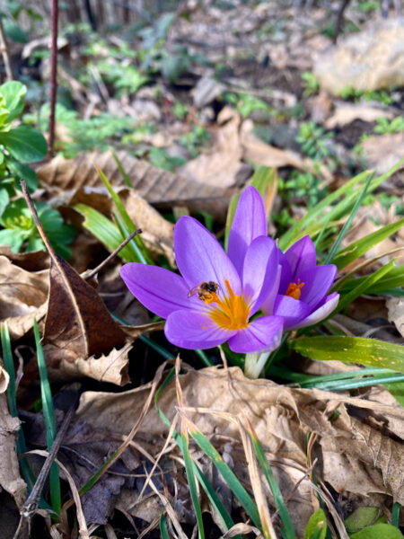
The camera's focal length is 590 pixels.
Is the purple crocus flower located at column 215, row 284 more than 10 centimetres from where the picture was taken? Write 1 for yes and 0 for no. 1
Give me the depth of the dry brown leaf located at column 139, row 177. 31.9 centimetres.
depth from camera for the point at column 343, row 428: 21.0 centimetres.
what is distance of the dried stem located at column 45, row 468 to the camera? 18.9 centimetres.
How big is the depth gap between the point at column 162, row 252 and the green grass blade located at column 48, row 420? 6.7 centimetres.
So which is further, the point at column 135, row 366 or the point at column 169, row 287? The point at column 135, row 366.
